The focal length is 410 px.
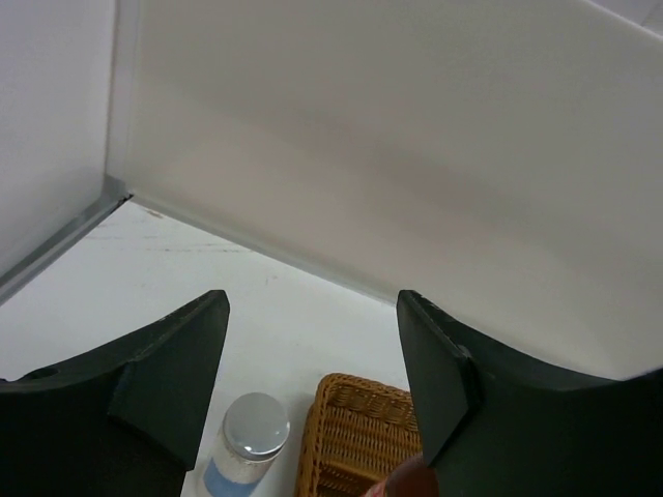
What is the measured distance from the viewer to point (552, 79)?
0.537 meters

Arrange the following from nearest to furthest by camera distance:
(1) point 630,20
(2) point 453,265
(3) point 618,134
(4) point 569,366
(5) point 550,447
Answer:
(5) point 550,447, (1) point 630,20, (3) point 618,134, (2) point 453,265, (4) point 569,366

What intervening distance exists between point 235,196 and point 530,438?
71.7 cm

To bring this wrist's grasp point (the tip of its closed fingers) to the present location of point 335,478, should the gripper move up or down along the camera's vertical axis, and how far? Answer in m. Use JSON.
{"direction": "down", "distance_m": 0.235}

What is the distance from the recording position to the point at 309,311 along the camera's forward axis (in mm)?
686

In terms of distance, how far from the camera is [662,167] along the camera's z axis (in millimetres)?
575

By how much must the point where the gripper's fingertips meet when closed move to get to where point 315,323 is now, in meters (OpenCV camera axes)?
(-0.010, 0.098, 0.520)

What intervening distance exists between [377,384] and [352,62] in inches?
17.72

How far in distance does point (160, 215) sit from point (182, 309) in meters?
0.666

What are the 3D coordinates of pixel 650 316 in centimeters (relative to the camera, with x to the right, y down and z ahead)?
(59.0, 11.3, 72.3)

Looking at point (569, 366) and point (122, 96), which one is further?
point (569, 366)

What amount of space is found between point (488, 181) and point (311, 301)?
0.351m

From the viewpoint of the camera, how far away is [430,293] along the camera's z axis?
0.782 m

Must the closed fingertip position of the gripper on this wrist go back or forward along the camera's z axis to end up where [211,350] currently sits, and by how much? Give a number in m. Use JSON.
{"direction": "back", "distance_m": 0.018}

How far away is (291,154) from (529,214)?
1.318 ft

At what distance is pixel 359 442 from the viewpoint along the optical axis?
52.7 centimetres

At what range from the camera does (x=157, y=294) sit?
23.54 inches

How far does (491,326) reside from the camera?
801mm

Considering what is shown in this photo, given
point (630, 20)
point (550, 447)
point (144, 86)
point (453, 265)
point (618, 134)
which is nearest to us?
point (550, 447)

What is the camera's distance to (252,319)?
0.628 metres

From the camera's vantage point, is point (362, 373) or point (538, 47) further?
point (362, 373)

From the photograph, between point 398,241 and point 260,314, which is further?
point 398,241

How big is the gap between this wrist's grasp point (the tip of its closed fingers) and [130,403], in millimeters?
80

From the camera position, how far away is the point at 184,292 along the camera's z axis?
24.38 inches

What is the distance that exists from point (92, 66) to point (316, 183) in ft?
1.251

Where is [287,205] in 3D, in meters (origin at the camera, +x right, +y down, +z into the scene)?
(-0.066, -0.087, 0.726)

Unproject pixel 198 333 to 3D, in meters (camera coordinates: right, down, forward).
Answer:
(-0.036, 0.023, 0.117)
